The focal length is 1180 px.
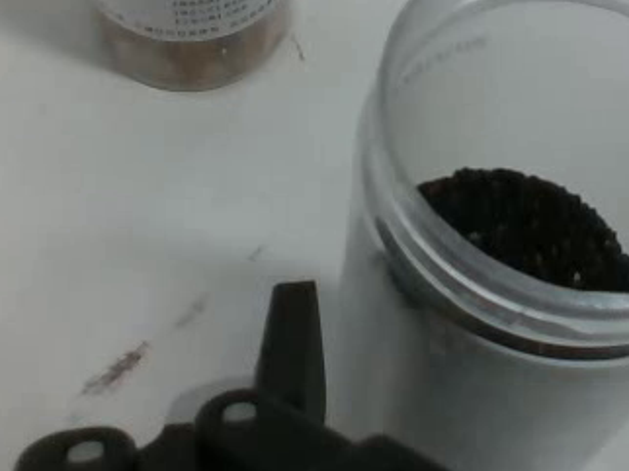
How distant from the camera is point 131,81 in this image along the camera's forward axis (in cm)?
36.4

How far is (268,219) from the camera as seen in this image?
34.6 centimetres

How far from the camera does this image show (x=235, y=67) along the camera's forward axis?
0.357m

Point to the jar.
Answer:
[579,282]

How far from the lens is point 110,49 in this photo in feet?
1.181

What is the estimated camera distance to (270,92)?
0.363 m

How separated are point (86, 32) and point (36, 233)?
6.9 centimetres

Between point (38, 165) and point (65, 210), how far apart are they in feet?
0.056

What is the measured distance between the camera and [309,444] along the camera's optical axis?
5.14 inches

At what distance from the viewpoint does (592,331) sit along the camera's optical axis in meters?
0.160

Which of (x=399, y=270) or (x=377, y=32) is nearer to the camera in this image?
(x=399, y=270)

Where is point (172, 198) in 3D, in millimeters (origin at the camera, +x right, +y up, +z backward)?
(-41, 11, -348)

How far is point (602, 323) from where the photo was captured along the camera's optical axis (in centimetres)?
15.8

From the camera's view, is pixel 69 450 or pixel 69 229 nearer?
pixel 69 450

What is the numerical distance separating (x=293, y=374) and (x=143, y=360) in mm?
179

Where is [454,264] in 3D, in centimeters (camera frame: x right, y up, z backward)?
(1.9, -0.4, -16.0)

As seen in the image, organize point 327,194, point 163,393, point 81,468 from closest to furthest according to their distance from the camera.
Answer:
1. point 81,468
2. point 163,393
3. point 327,194

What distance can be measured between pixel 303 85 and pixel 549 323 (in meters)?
0.216
